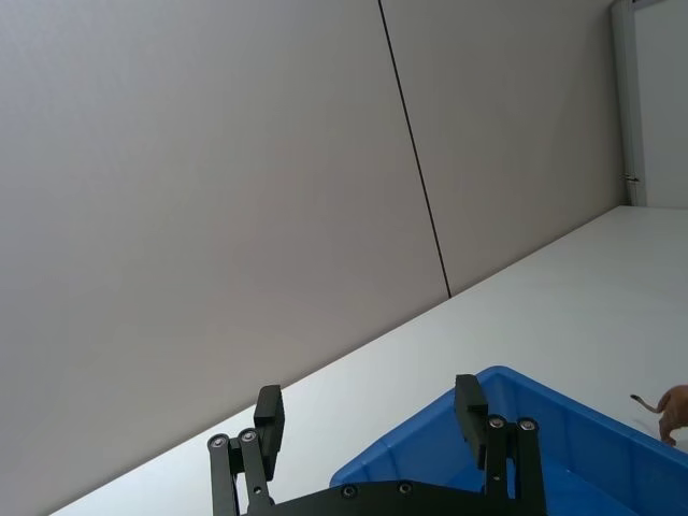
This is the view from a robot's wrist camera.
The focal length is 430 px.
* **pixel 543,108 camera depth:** 69.1 centimeters
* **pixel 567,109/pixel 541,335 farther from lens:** pixel 567,109
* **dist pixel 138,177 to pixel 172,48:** 14.2 centimeters
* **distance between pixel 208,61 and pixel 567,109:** 58.6 centimeters
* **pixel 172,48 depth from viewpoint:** 44.5 centimeters
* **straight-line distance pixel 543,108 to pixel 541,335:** 39.3 centimeters
